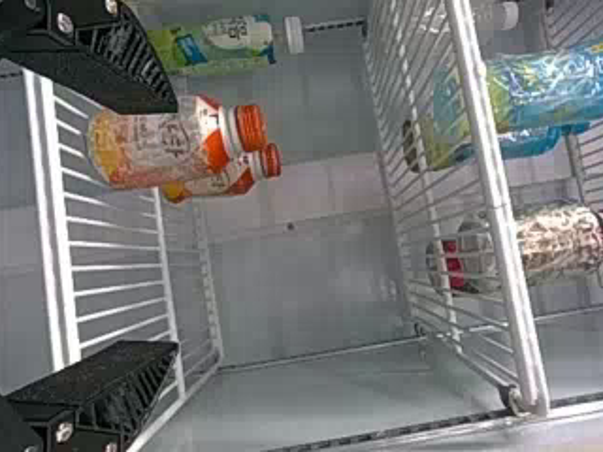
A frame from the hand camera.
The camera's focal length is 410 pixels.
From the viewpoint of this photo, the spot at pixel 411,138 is 0.449 meters away.
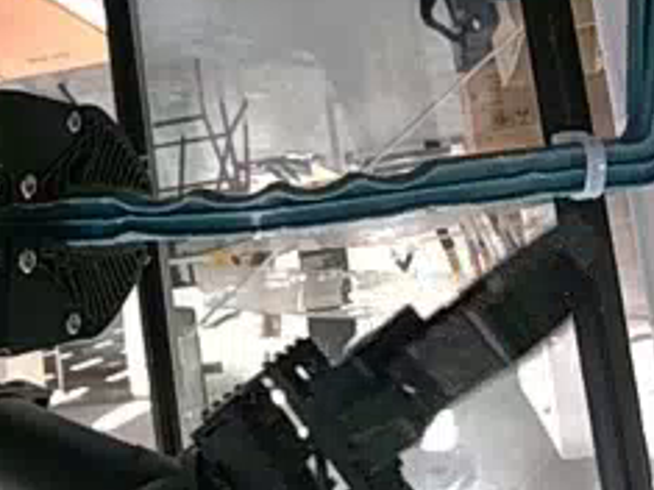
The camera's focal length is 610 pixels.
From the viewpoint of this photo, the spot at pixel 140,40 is 0.711 meters away.
